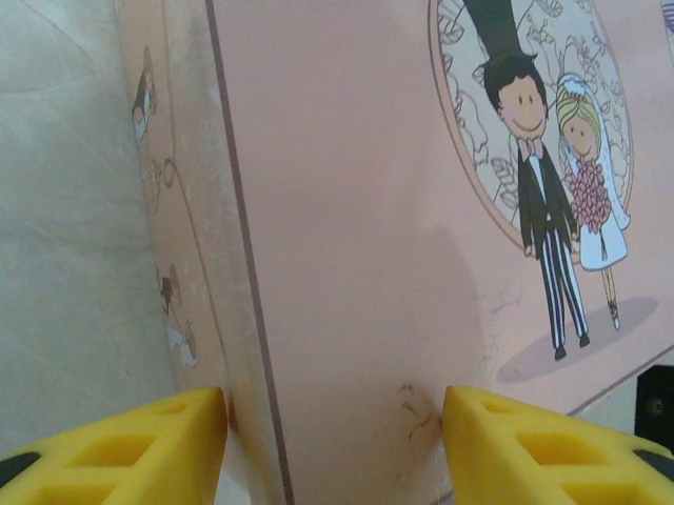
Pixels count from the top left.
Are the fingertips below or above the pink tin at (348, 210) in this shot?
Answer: below
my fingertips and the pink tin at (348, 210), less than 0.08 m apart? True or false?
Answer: true
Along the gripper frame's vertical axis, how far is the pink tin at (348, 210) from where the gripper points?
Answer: up: 0.041 m
